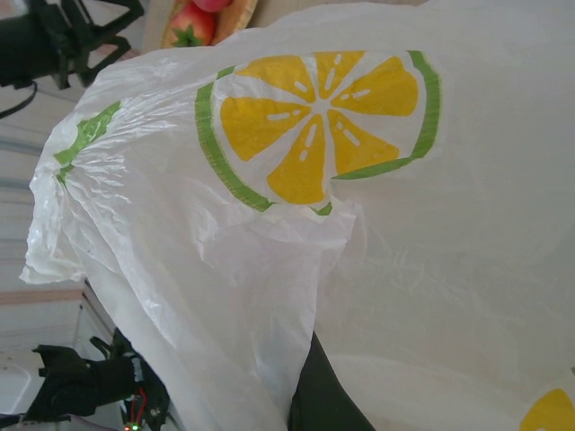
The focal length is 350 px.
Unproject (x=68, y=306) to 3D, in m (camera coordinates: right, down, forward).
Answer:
(-0.476, 0.205, 0.772)

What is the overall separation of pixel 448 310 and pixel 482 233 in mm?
56

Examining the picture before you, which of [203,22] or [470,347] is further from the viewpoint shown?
[203,22]

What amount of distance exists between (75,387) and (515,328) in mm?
506

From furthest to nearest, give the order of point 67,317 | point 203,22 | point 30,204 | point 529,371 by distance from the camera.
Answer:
point 67,317, point 30,204, point 203,22, point 529,371

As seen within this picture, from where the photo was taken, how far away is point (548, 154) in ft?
0.681

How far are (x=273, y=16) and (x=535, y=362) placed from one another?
0.408m

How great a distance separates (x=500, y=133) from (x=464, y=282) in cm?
9.8

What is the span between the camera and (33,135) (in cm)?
64.9

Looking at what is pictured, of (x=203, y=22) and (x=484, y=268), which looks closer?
(x=484, y=268)

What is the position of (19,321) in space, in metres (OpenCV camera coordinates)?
(-0.541, 0.219, 0.712)

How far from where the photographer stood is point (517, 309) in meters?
0.212

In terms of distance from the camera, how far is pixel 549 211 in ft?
0.672

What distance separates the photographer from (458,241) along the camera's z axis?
234 mm

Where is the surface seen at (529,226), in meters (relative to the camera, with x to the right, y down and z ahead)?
(0.146, 0.008, 0.210)

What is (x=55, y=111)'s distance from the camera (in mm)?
662

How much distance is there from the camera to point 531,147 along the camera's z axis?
0.696ft

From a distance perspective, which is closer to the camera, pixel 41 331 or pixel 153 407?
pixel 153 407

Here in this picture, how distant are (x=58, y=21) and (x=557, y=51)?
1.350 ft

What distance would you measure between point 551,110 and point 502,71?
0.123 ft

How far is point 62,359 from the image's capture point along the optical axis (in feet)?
1.527

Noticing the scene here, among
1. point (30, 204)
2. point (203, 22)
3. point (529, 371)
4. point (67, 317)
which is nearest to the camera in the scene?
point (529, 371)

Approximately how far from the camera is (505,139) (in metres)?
0.219
